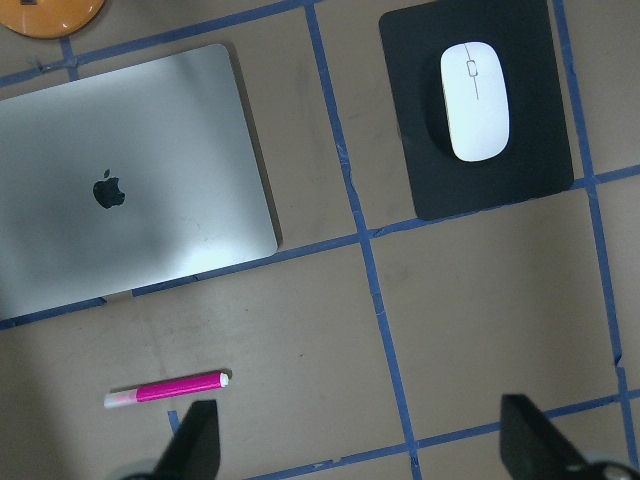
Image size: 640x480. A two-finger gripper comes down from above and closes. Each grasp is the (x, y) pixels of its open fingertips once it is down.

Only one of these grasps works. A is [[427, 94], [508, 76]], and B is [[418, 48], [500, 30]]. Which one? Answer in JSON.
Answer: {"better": "A", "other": "slips"}

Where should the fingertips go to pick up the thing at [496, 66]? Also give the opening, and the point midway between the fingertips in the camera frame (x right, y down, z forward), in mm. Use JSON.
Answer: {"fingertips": [[430, 112], [511, 94]], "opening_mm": 80, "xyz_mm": [145, -134, 450]}

